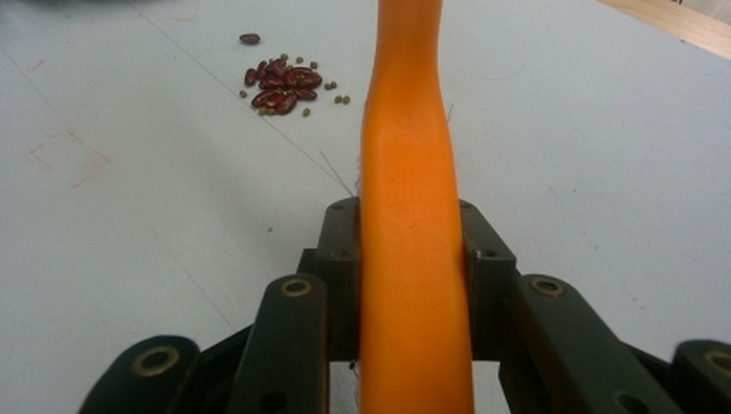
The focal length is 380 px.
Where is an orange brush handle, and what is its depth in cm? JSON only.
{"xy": [414, 319], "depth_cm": 7.5}
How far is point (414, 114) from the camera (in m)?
0.10
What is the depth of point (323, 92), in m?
0.26
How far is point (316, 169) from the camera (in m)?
0.22
